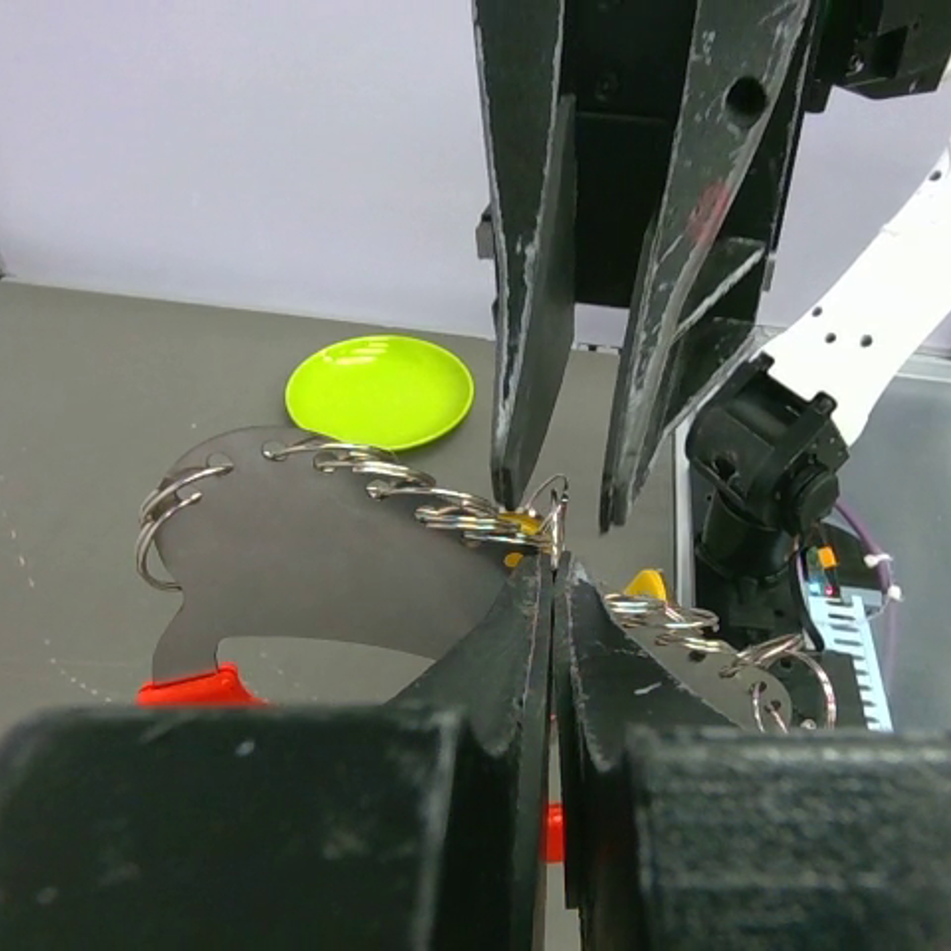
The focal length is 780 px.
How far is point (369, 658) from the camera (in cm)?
47.3
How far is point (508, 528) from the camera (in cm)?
14.1
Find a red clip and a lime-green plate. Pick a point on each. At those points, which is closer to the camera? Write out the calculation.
Red clip: pixel (214, 688), depth ≈ 14.9 cm
Lime-green plate: pixel (387, 391), depth ≈ 65.4 cm
Comparison: 14.9 < 65.4
Answer: red clip
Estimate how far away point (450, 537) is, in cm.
13.7
